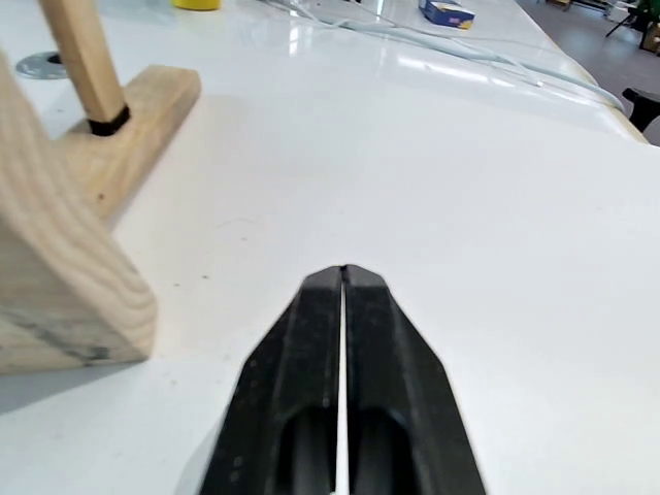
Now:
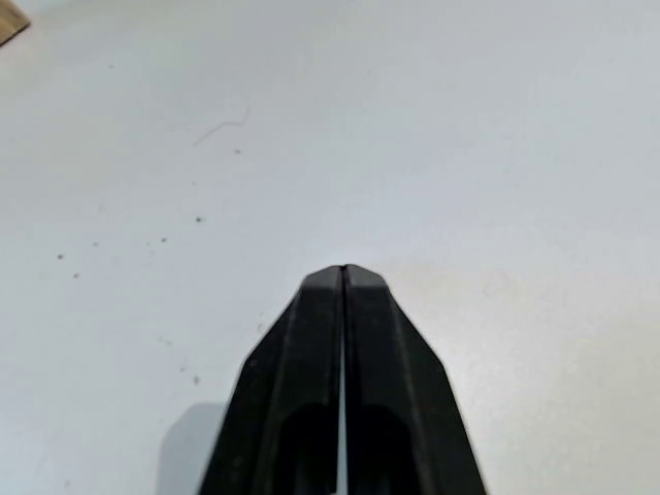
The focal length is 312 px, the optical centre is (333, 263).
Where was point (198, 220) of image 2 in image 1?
[201, 277]
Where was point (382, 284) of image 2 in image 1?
on the gripper
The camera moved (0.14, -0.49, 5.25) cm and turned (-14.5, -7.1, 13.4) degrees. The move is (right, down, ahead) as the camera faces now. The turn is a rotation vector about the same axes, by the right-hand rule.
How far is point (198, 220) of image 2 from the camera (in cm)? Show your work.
Same point in image 1: (201, 277)
Lens distortion: small
Corrected for the turn = (201, 277) rotated by (14.5, 7.1, -13.4) degrees = (241, 224)
Disparity in x = 241 - 198 = 43 px
Pixels from centre = 241 - 333 = -92 px
Depth = (focal length * move right - pixels from centre * move ahead) / disparity = (312 * 0.14 - (-92) * 5.25) / 43 = (43.68 - (-483)) / 43 = 526.68 / 43 = 12.2 cm
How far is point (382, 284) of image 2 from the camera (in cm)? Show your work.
Same point in image 1: it moves with the camera, so can't triangulate
Depth: about 8.9 cm
